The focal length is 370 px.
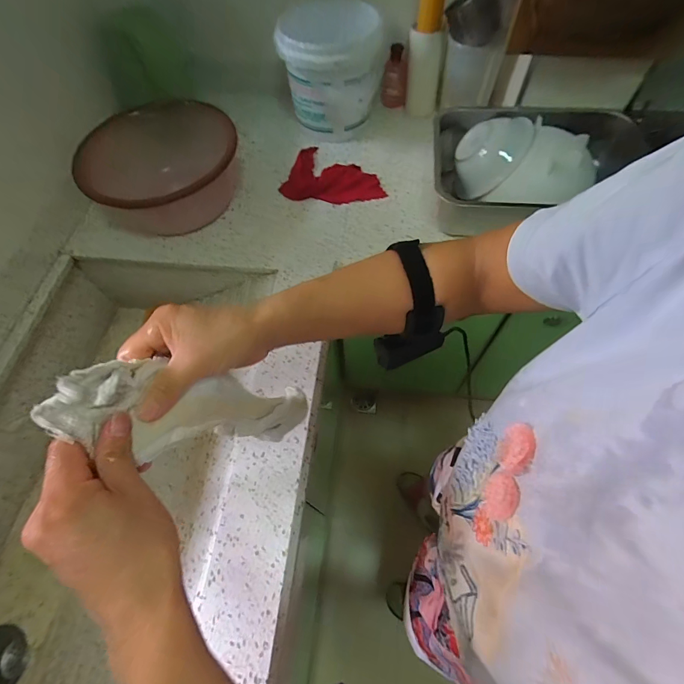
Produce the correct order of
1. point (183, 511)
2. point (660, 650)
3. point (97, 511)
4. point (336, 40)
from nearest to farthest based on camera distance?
point (660, 650) → point (97, 511) → point (183, 511) → point (336, 40)

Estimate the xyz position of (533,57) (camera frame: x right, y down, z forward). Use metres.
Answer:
(0.341, -0.506, 0.654)

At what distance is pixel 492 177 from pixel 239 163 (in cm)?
54.0

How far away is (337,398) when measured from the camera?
51.32 inches

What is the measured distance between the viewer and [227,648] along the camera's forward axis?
1.434 feet

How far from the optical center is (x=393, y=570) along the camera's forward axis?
1.039m

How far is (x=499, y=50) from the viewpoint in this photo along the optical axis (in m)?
0.734

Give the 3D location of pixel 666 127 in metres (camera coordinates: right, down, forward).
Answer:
(0.761, -0.504, 0.866)

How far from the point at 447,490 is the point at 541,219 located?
0.261 m

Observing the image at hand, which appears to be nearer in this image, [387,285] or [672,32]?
[387,285]

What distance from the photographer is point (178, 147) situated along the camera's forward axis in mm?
749

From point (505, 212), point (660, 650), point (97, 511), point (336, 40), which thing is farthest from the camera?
point (336, 40)

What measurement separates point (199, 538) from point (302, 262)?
0.487m

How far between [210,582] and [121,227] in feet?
2.244

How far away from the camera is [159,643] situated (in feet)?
0.627

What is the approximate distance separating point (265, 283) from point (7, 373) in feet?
1.546

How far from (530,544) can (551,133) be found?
2.337ft

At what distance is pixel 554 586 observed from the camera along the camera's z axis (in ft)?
0.704

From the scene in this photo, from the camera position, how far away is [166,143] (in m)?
0.742

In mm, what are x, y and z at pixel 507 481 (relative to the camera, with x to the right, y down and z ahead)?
(120, 101, 269)

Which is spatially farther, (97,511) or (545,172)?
(545,172)

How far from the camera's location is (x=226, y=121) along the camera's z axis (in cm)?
72.1

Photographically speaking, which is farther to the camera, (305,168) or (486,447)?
(305,168)
